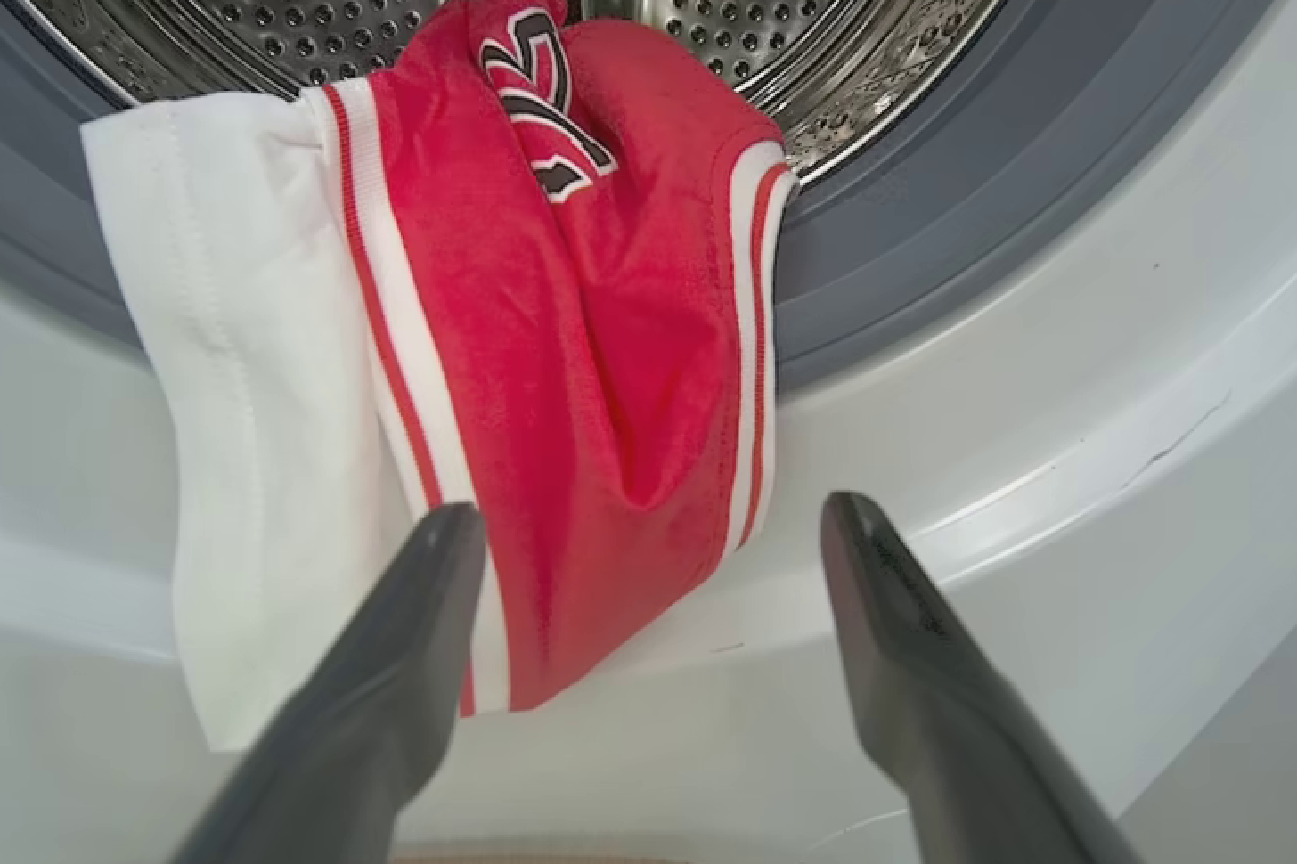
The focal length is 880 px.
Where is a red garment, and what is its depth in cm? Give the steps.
Position in the image: (563, 173)
Endpoints: (377, 371), (770, 299)
Size in pixels = sqrt((770 - 377)**2 + (371 - 299)**2) = 400 px
True size ~ 8.1 cm
Distance from the camera = focal length * true size / size in pixels = 880 * 8.1 / 400 = 17.8 cm
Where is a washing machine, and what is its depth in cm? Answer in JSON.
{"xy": [1237, 45], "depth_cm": 19.3}
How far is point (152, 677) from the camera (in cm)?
22.1
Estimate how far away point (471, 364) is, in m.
0.172
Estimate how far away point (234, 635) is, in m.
0.176
